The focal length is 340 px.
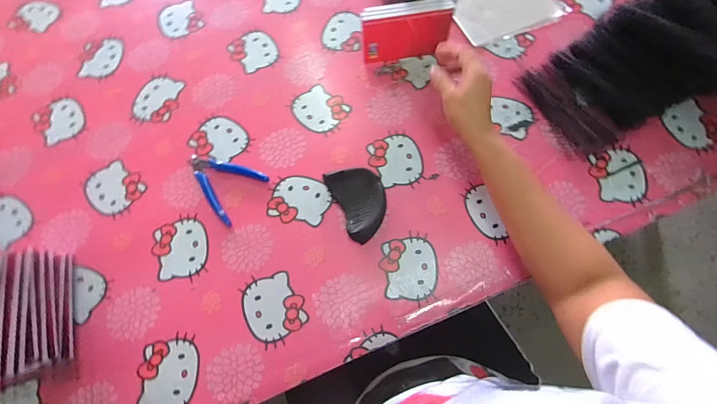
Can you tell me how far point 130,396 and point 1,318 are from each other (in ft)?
0.514

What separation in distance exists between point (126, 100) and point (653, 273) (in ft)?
5.466

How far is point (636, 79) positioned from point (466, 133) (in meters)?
0.292

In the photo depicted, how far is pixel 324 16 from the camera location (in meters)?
0.575

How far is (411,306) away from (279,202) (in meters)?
0.224

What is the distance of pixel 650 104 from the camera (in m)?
0.482

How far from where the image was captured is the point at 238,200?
470 millimetres

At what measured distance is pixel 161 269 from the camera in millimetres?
447

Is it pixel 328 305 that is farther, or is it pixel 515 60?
pixel 515 60

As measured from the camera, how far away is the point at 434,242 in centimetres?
44.7

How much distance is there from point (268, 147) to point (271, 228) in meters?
0.124

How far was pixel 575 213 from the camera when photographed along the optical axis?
45.3cm

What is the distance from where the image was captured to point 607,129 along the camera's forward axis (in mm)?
477

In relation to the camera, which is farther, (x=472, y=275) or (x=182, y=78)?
(x=182, y=78)

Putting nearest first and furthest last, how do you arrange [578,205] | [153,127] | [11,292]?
[11,292], [578,205], [153,127]

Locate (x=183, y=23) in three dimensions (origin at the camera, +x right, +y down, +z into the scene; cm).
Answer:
(-30.2, -30.7, 58.2)

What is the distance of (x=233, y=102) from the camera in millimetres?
527

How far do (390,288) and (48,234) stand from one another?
0.475 meters

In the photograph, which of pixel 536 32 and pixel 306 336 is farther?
pixel 536 32

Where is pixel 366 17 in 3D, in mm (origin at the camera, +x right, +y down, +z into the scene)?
(11, -256, 469)

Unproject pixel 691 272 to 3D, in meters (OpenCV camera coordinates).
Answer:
(1.223, 0.258, 1.239)

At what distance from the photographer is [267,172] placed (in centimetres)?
48.5

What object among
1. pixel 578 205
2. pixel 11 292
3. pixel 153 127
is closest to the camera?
pixel 11 292
